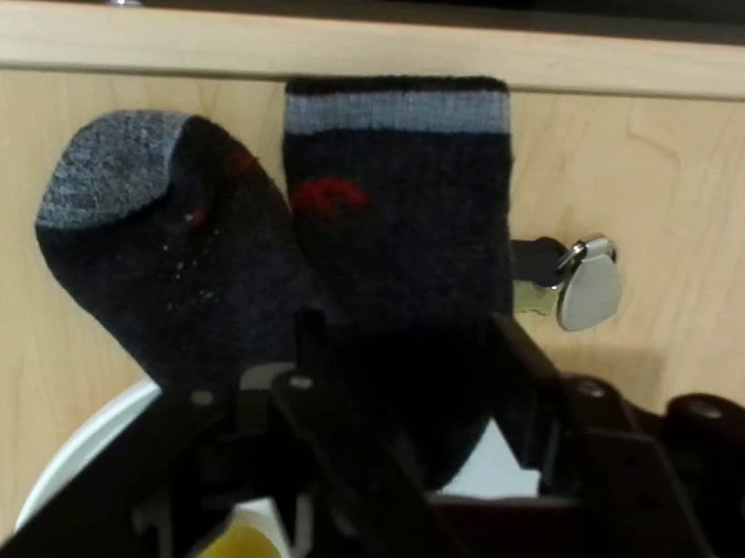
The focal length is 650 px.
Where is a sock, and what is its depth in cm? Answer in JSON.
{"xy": [261, 267], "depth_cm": 20.0}
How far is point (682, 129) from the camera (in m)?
0.25
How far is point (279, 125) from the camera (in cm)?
22.4
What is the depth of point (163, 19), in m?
0.20
